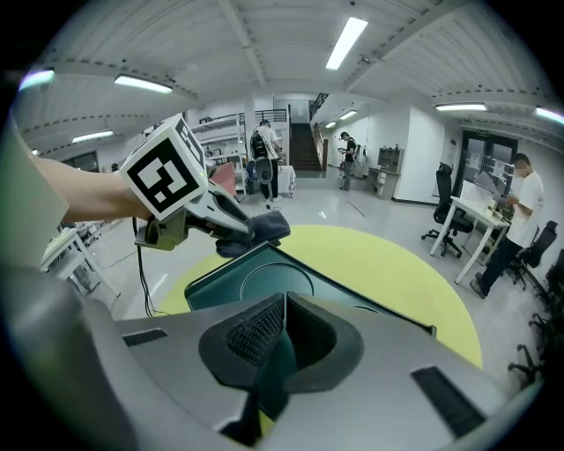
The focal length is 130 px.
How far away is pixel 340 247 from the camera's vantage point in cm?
32.9

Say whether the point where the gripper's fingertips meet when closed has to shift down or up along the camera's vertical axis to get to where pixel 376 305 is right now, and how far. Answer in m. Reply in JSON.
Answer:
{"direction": "down", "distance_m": 0.030}

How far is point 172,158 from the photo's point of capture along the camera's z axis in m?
0.092

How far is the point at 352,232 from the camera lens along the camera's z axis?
38.9cm

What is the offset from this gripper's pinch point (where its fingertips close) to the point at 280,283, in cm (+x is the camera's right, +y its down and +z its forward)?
(0.2, 1.2, 4.6)

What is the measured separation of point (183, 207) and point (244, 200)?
3.061 meters

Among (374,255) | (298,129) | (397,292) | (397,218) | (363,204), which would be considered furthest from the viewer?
(298,129)

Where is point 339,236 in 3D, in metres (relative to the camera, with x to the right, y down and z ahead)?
(0.158, 0.023, 0.371)

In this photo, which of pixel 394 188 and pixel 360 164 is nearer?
pixel 394 188

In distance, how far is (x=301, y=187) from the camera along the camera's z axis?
384.6 centimetres

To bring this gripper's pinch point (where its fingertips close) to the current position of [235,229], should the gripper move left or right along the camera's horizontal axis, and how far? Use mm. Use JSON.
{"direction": "left", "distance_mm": 64}

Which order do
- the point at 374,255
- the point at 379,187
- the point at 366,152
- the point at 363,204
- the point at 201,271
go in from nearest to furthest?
the point at 201,271, the point at 374,255, the point at 363,204, the point at 379,187, the point at 366,152

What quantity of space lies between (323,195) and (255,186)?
175.4 centimetres

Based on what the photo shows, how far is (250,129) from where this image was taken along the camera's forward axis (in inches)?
116.90

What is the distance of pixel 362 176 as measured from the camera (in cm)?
405.6

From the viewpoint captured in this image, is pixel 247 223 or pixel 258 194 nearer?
pixel 247 223

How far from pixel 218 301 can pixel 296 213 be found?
2.179 metres

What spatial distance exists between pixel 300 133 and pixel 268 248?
6779 millimetres

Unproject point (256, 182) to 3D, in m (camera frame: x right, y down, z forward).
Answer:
(-0.727, -1.177, 3.289)

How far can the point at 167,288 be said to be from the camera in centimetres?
101.7

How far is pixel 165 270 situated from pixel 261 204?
1.997 meters

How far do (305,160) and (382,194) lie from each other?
3607 mm

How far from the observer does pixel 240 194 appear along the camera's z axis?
136.04 inches

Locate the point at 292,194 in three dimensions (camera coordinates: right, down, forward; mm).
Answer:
(155, -764, 2915)

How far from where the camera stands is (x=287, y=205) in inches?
102.00

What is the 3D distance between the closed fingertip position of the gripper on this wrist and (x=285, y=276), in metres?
0.055

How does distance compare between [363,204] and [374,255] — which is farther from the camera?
[363,204]
